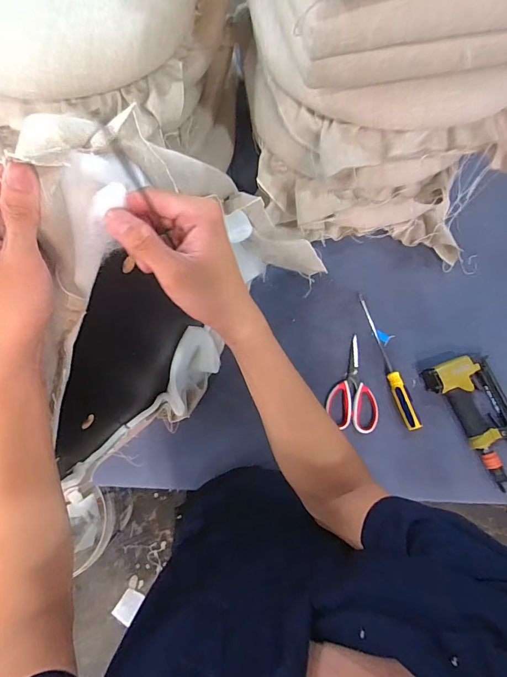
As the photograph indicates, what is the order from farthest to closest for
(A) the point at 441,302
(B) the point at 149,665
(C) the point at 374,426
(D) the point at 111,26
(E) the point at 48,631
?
(A) the point at 441,302 > (C) the point at 374,426 > (D) the point at 111,26 > (E) the point at 48,631 > (B) the point at 149,665

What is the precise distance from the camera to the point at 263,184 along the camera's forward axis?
774 mm

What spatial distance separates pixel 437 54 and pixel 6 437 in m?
0.618

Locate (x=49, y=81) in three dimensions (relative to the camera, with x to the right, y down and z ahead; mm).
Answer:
(-279, -352, 538)

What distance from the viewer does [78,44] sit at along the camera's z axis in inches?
20.81

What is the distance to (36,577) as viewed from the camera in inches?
12.60

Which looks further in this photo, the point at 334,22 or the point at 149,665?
the point at 334,22

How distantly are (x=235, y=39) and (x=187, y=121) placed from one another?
0.276 m

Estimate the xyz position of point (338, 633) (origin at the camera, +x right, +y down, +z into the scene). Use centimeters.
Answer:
(5.5, 19.0, 25.3)

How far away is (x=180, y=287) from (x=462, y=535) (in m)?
0.293

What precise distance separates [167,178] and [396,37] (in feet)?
1.032

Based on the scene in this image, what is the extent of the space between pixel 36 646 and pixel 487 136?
81.0 cm

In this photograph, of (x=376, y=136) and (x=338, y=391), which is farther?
(x=338, y=391)

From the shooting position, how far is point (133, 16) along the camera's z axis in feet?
1.812

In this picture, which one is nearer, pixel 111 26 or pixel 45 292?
pixel 45 292

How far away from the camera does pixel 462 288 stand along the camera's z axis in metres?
0.852

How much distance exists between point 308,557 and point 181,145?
0.699m

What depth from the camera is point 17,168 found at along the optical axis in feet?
0.847

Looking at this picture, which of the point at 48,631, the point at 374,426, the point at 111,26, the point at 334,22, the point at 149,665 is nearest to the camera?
the point at 149,665

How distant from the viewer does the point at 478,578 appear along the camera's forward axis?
0.258 metres

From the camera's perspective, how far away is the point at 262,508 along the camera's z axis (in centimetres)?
48.6

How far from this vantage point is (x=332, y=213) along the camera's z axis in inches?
30.07

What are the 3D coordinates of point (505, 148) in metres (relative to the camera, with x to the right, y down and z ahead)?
(0.397, -0.299, 0.619)
